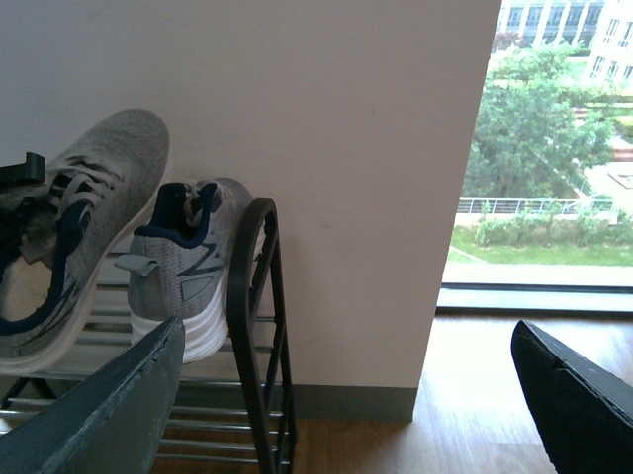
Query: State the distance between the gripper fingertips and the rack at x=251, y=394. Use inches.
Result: Approx. 10.4 in
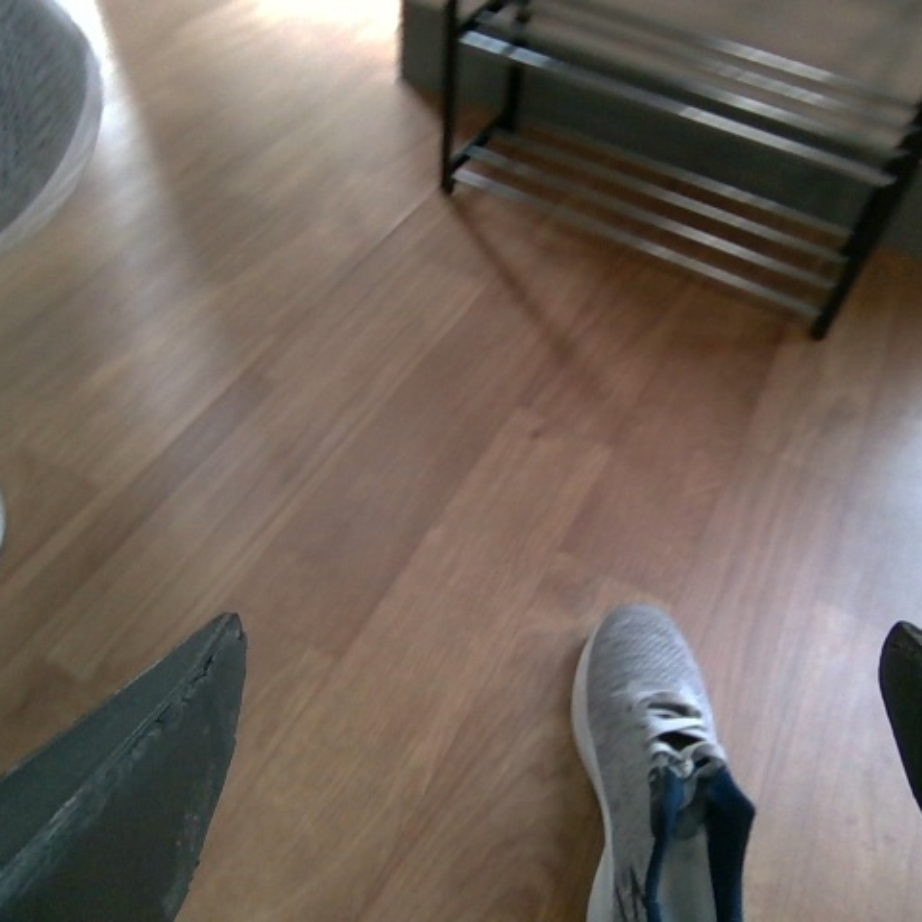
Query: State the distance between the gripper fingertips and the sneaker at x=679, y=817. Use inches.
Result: Approx. 14.4 in
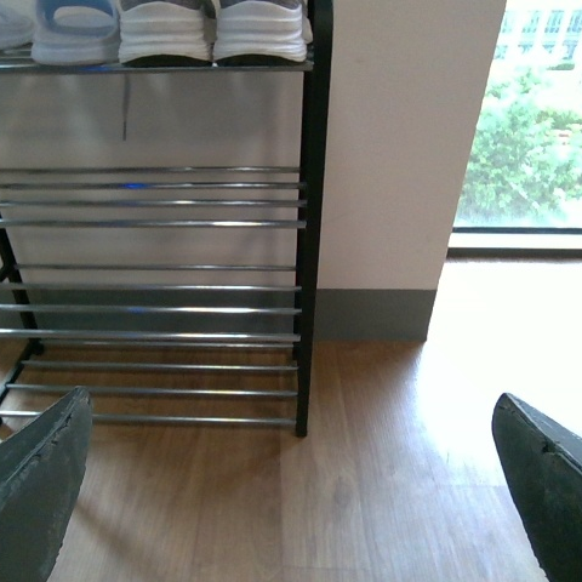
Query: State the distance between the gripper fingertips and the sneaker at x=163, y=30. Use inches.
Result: Approx. 16.9 in
